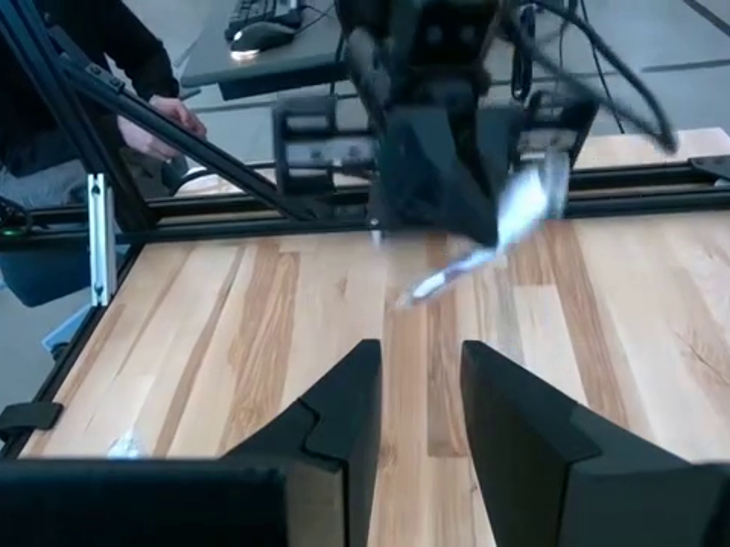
From where this photo was taken, how far away is the surface at (428, 476), in centimetres? Reply in plain English.

About 37.6 cm.

Distance of the surface at (501, 294) relative to the surface at (455, 309), in centimetres? Reply in plain English.

Around 5.1 cm.

How far do you reckon the surface at (390, 259) is from the surface at (428, 476), in centimetres? Reply in plain English.

Around 25.3 cm.

is the surface at (390, 259) behind the surface at (277, 31) depth-wise

No

Camera distance of the surface at (76, 99), in centimetres? Reply in plain English.

Roughly 51.1 cm.

Check: the surface at (501, 294) nearer than 100 cm to camera?

Yes

So how far away from us is the surface at (455, 309) in this picture, in centimetres? Reply in plain English.

Roughly 49.5 cm.

Tell me the distance from the viewpoint to the surface at (724, 249). [centimetres] Reply in plain English.

I'd estimate 50.0 cm.

